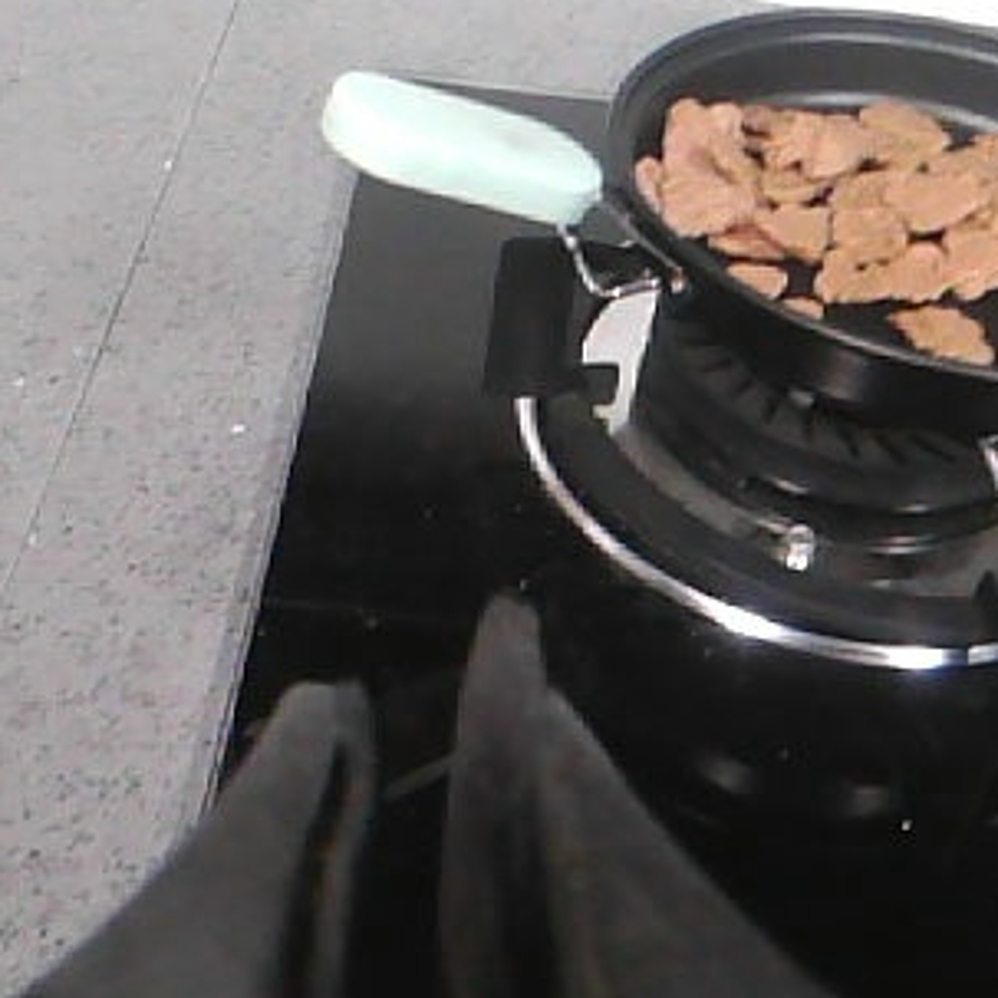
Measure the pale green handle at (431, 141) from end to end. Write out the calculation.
Actual size ≈ 6.2 cm
Opposite edges: (323, 112), (600, 187)
Apparent size = √((600 - 323)² + (187 - 112)²) = 287 px
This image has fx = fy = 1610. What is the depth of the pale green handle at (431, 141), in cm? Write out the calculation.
Depth = focal length · actual size / apparent size = 1610 · 6.2 / 287 = 34.8 cm
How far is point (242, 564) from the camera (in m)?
0.402
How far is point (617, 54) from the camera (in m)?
0.617
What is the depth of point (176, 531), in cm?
40.9
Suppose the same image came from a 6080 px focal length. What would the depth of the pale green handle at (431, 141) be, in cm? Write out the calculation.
Depth = focal length · actual size / apparent size = 6080 · 6.2 / 287 = 131.3 cm
